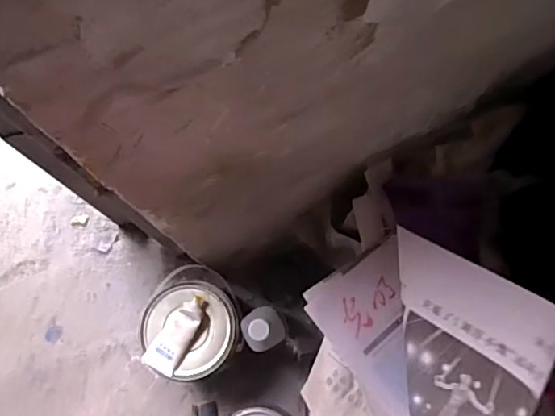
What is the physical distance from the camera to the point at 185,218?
635mm

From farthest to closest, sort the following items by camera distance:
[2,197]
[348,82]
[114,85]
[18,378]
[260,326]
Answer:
[2,197]
[18,378]
[260,326]
[348,82]
[114,85]

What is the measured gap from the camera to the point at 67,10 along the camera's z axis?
26.0 centimetres

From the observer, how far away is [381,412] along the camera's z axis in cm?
60.8

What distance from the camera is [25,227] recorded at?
117.2cm

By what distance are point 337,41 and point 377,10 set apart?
0.112 feet

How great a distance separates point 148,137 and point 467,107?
1.282 feet

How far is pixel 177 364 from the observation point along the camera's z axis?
871mm

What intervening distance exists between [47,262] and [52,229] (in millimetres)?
72

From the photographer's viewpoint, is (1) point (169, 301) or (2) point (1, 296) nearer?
(1) point (169, 301)

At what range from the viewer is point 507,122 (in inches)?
26.00

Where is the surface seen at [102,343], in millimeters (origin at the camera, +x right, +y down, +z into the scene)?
(-343, 265, 1070)

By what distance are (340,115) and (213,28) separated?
0.698ft

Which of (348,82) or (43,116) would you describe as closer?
(43,116)

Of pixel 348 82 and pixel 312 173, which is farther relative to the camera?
pixel 312 173

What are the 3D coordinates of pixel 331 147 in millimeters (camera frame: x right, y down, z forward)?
(58, -65, 574)

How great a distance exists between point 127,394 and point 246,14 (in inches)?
36.19

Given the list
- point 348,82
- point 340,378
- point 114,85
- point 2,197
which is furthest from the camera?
point 2,197

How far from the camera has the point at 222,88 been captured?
383mm

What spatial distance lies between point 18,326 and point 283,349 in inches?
20.98

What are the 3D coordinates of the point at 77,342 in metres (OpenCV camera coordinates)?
(-0.393, 0.264, 1.077)

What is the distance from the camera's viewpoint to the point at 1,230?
118.1 cm

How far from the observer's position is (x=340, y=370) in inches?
25.12
